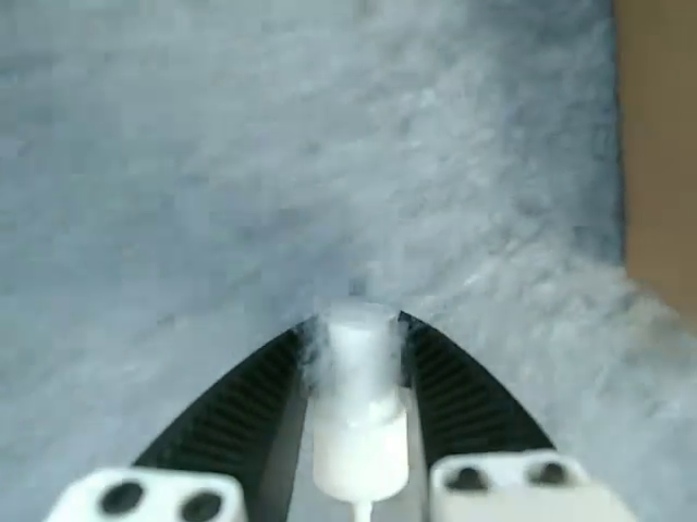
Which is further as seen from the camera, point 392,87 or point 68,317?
point 68,317

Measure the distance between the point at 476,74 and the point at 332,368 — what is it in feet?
0.252

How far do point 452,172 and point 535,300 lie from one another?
0.138 ft

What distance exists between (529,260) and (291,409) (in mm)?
71

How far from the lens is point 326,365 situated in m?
0.122

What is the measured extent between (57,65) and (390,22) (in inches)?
3.08

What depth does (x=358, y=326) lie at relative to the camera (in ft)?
0.391

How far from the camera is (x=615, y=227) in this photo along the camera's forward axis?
0.404 feet

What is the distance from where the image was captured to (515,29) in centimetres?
10.8

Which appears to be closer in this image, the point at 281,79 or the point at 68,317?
the point at 281,79

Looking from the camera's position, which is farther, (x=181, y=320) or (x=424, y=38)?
(x=181, y=320)

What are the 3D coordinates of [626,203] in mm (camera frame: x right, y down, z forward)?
(66, -13, 116)

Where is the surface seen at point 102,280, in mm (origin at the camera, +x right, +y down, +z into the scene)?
(-67, 6, 136)

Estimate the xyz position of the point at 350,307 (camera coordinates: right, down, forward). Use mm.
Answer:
(1, 13, 134)

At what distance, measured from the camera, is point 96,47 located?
0.374 feet

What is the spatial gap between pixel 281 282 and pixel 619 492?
123 millimetres

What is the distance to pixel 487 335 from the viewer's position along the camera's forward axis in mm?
136

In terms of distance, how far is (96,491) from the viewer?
0.242ft

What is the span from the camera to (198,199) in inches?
4.96

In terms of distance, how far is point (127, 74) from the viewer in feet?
0.380

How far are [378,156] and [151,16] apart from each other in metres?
0.060
